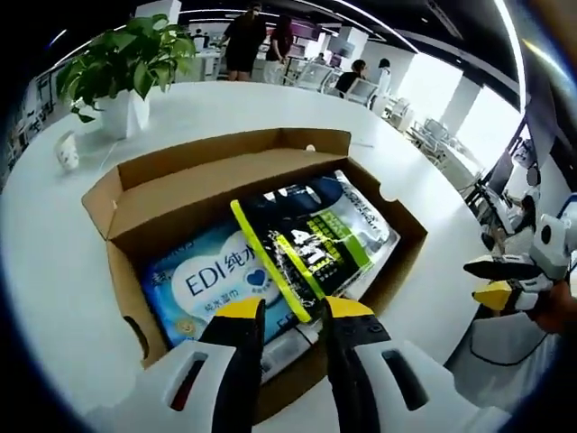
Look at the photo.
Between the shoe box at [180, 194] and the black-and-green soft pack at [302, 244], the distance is 122 mm.
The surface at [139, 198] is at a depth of 158 mm.
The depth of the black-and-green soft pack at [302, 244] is 164 mm.
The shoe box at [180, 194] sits 155 mm from the camera.
